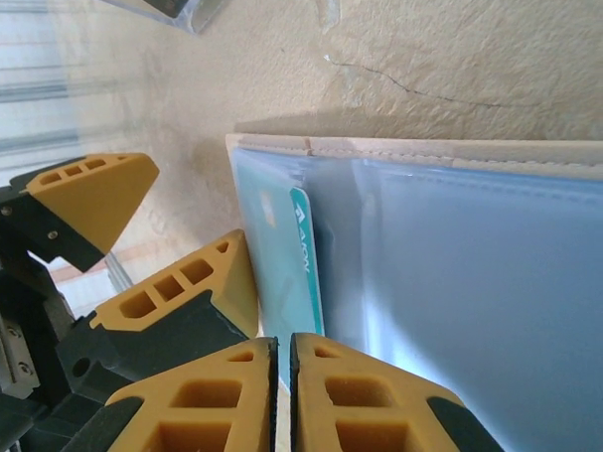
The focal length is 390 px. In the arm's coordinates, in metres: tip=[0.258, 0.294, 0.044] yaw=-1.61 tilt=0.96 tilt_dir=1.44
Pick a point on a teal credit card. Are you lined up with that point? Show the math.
Teal credit card: pixel (303, 253)
Spot straight below the gripper: (369, 310)
Error right in the picture ≈ -0.019 m
Error up in the picture ≈ 0.012 m
Picture right, in the arm's axes = (cos(yaw), sin(yaw)) = (cos(-1.61), sin(-1.61)) = (-0.039, -0.999)
Picture up, in the arm's axes = (-sin(yaw), cos(yaw)) = (0.999, -0.039)
Move = error right * picture right + error up * picture up = -0.019 * (-0.039, -0.999) + 0.012 * (0.999, -0.039) = (0.013, 0.019) m
Goal = tip + move = (0.258, 0.294) + (0.013, 0.019) = (0.271, 0.313) m
Distance to move = sqrt(0.013^2 + 0.019^2) = 0.023 m
Lined up (within 0.02 m)? 0.023 >= 0.02, so no
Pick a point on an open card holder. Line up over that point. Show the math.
Open card holder: pixel (464, 273)
Spot straight below the gripper: (369, 310)
Error right in the picture ≈ 0.025 m
Error up in the picture ≈ 0.024 m
Picture right, in the arm's axes = (cos(yaw), sin(yaw)) = (cos(-1.61), sin(-1.61)) = (-0.039, -0.999)
Picture up, in the arm's axes = (-sin(yaw), cos(yaw)) = (0.999, -0.039)
Move = error right * picture right + error up * picture up = 0.025 * (-0.039, -0.999) + 0.024 * (0.999, -0.039) = (0.023, -0.026) m
Goal = tip + move = (0.258, 0.294) + (0.023, -0.026) = (0.281, 0.268) m
Distance to move = sqrt(0.023^2 + (-0.026)^2) = 0.035 m
Already lined up (within 0.02 m)? 0.035 >= 0.02, so no
